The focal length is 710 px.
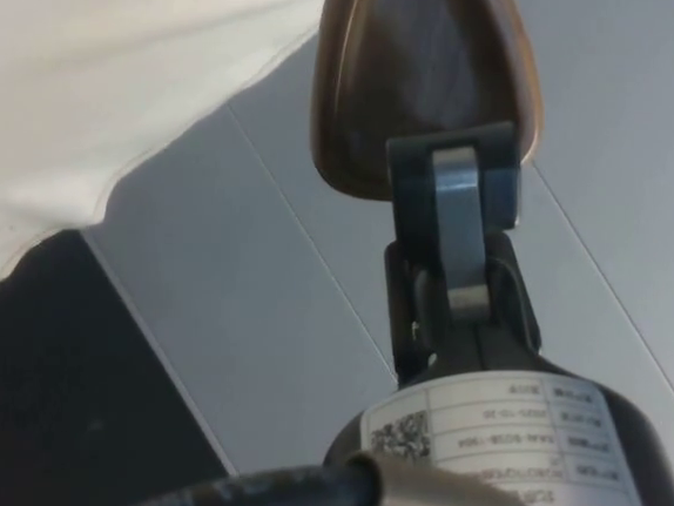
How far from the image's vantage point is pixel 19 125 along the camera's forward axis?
45.4 centimetres

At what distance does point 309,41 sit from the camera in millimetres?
676

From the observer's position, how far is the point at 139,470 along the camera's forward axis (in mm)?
974

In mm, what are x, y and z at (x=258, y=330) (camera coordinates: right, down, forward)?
(-97, 96, 883)

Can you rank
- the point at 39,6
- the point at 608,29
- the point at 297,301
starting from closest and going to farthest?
the point at 39,6 → the point at 608,29 → the point at 297,301

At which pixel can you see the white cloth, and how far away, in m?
(86, 86), 0.462 m

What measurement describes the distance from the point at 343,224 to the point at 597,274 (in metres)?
0.29

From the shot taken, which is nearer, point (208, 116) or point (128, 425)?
point (208, 116)

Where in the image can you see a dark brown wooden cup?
[425, 67]

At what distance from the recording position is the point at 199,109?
63.6 cm

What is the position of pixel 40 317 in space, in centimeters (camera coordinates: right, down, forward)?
(-37.2, 8.1, 90.0)

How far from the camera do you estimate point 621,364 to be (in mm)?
841

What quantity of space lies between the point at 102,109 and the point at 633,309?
0.61 meters

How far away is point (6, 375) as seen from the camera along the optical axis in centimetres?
93.4

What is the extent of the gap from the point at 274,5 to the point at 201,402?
0.57 metres

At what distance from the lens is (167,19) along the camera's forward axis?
447mm

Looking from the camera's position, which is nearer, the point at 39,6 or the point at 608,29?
the point at 39,6

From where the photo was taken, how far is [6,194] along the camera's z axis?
1.771 feet

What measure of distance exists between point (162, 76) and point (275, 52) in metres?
0.13
